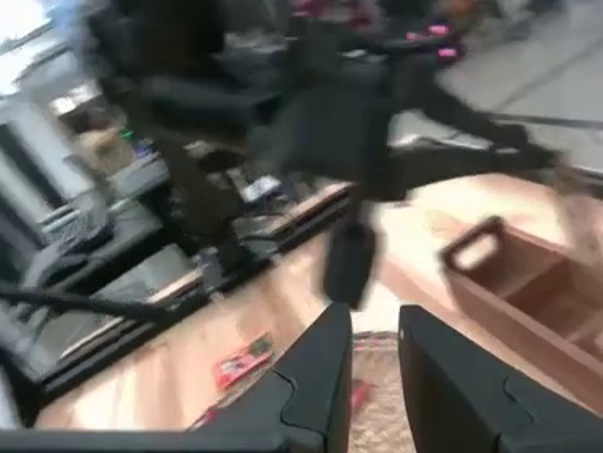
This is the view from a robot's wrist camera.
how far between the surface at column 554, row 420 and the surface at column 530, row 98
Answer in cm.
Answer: About 353.5 centimeters
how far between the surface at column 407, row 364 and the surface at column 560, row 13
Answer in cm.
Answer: About 459.3 centimeters
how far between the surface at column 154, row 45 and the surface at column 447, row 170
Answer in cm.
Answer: About 14.5 centimeters
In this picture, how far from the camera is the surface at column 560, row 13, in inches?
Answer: About 153.4 inches
